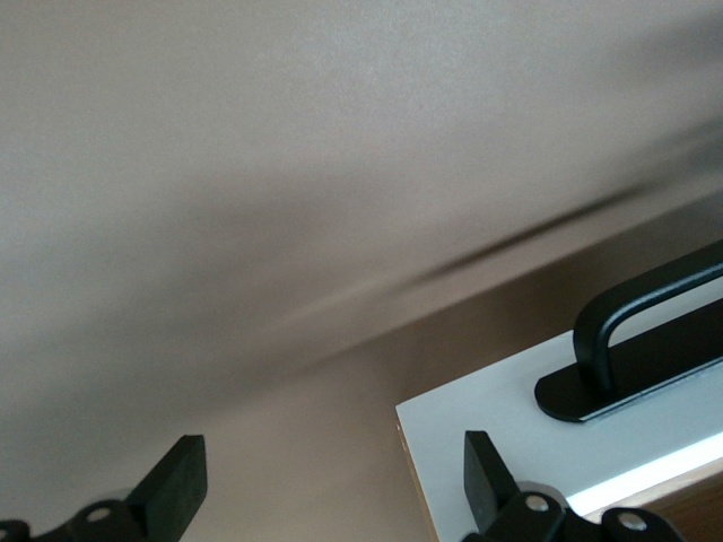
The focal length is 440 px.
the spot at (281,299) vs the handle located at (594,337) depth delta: 12.2 cm
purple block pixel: Not in frame
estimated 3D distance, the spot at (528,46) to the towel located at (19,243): Towel not visible
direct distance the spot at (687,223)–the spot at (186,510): 36.6 cm
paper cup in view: No
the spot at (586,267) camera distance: 32.1 cm
